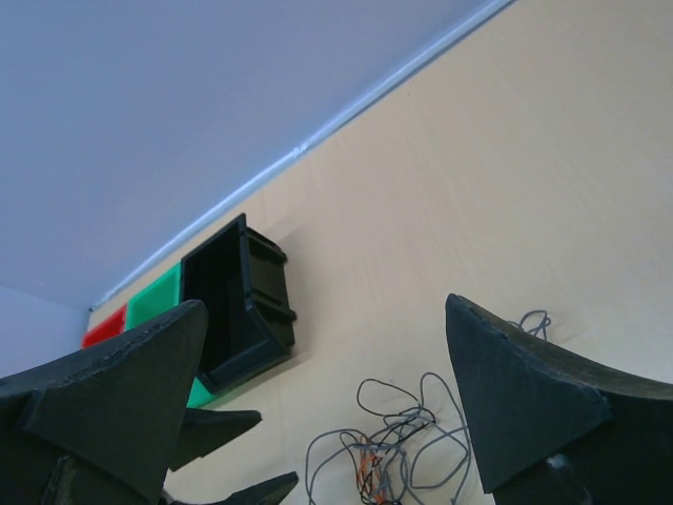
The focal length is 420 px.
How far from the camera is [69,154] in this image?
59.3cm

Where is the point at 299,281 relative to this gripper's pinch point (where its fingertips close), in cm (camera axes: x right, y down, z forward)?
(-4.3, 1.3, 36.8)

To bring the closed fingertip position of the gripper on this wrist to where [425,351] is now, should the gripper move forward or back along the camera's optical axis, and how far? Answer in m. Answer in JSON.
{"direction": "forward", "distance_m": 0.228}

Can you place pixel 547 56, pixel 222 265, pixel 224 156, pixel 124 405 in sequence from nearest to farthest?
pixel 124 405 → pixel 547 56 → pixel 222 265 → pixel 224 156

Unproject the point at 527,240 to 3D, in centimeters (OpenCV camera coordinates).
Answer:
(16.6, -1.3, 36.3)

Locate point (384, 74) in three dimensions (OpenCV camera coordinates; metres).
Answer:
(0.064, -0.252, 0.577)

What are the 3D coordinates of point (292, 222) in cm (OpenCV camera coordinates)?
(-6.3, -4.5, 57.5)

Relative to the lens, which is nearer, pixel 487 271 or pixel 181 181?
pixel 487 271

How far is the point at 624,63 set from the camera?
14.81 inches

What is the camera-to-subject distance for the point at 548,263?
34.3 cm

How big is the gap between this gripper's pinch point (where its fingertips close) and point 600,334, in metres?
0.250

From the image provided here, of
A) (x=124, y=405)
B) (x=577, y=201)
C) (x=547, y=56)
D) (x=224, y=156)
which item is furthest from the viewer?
(x=224, y=156)

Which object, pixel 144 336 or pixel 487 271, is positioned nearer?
pixel 144 336

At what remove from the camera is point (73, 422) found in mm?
76

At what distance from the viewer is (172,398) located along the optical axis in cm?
11.9

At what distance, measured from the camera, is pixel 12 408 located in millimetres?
62

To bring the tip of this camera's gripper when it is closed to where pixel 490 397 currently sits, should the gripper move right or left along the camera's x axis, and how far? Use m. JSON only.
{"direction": "right", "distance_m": 0.044}

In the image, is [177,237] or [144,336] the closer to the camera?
[144,336]

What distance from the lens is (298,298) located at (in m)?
0.505

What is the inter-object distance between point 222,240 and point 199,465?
27.2 centimetres

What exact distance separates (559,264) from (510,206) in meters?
0.074

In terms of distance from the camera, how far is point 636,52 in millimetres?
373

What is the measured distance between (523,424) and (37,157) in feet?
2.319

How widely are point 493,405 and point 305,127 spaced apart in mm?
580

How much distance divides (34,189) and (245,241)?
0.397 meters

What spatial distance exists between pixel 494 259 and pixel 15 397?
1.194 feet

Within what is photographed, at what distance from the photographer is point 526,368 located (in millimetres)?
86
